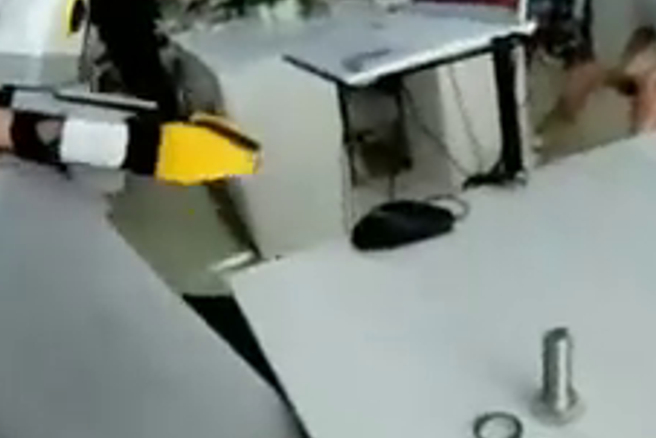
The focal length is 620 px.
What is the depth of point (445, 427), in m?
0.408
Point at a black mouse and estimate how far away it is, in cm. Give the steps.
Pixel: (399, 224)
Opposite edges: (355, 224), (454, 224)
Size in the image = 454 − 355 = 99 px
Real size ≈ 10.5 cm
Depth = focal length × real size ÷ size in the image = 620 × 10.5 ÷ 99 = 65.8 cm
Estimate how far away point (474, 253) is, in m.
0.616
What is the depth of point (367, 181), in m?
2.686
